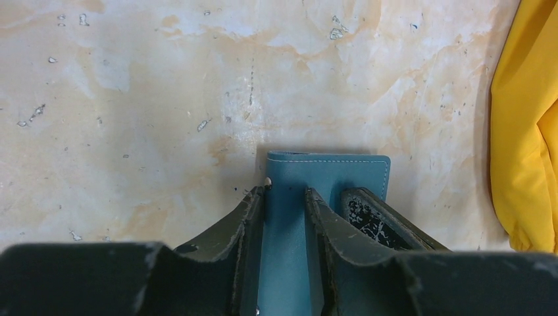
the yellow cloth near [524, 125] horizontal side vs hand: right
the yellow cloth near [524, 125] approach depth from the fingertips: 64 mm
